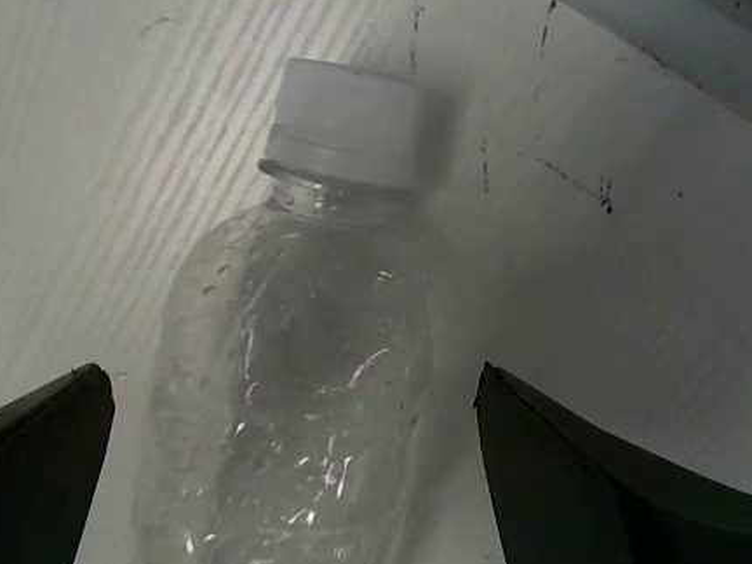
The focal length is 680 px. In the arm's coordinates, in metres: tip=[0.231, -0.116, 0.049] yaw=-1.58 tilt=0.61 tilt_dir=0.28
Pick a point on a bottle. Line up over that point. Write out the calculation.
Bottle: at (293, 359)
Spot straight below the gripper: (317, 344)
Offset right in the picture ≈ -0.006 m
Offset up in the picture ≈ -0.005 m
Picture right, in the arm's axes = (cos(yaw), sin(yaw)) = (cos(-1.58), sin(-1.58)) = (-0.009, -1.000)
Picture up, in the arm's axes = (-sin(yaw), cos(yaw)) = (1.000, -0.009)
Move = offset right × picture right + offset up × picture up = -0.006 × (-0.009, -1.000) + (-0.005) × (1.000, -0.009) = (-0.005, 0.006) m
Goal = tip + move = (0.231, -0.116) + (-0.005, 0.006) = (0.226, -0.110) m
Distance to move = √((-0.005)² + 0.006²) = 0.008 m
Lined up before moving (within 0.02 m)? 0.008 < 0.02, so yes
